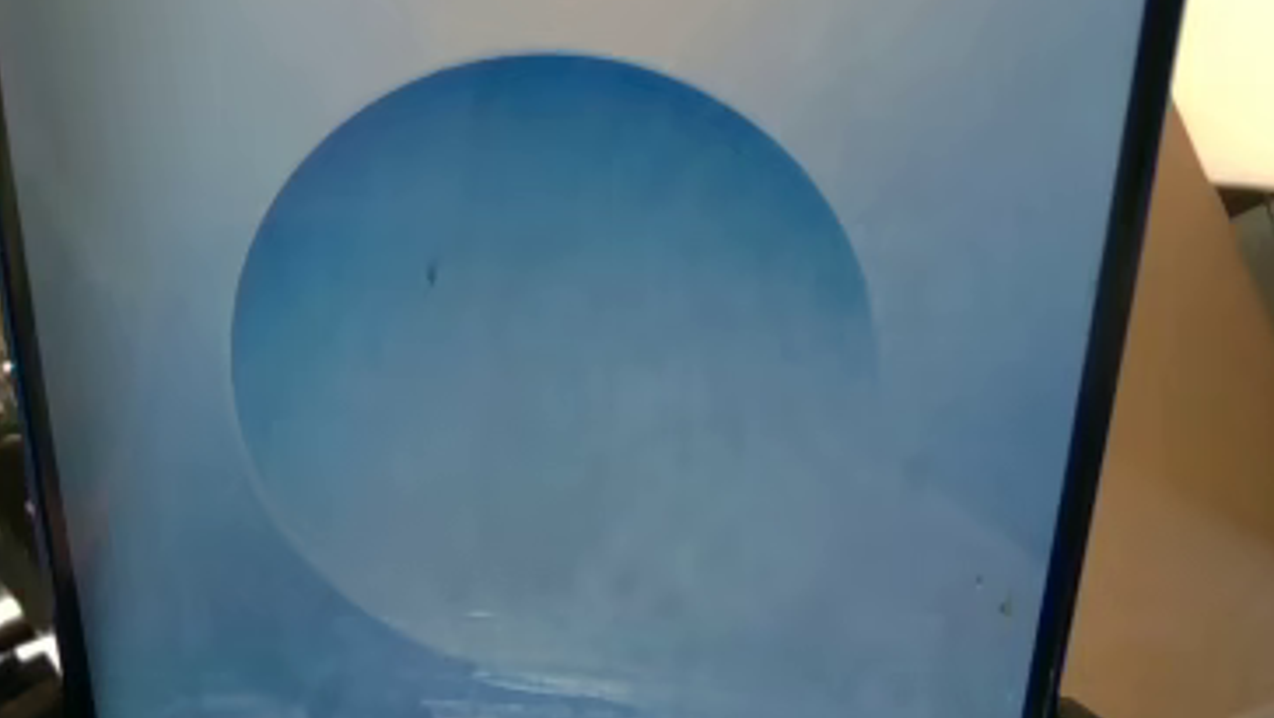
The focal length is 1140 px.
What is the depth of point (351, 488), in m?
0.08
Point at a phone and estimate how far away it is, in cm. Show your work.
Position in the image: (568, 57)
Edges: (15, 350), (1118, 350)
Size in pixels = 1118 - 15 = 1103 px
True size ≈ 7.4 cm
Distance from the camera = focal length * true size / size in pixels = 1140 * 7.4 / 1103 = 7.6 cm
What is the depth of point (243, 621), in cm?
8.2
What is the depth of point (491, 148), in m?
0.07
